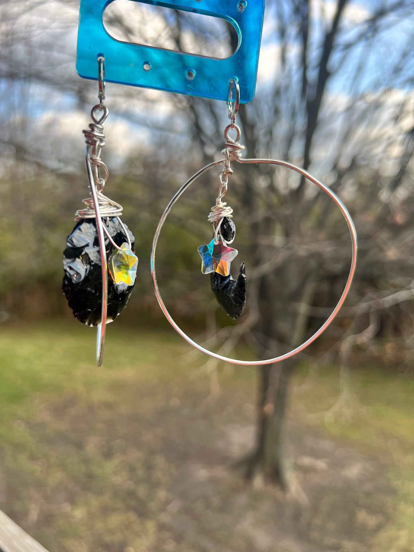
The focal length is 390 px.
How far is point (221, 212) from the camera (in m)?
0.100
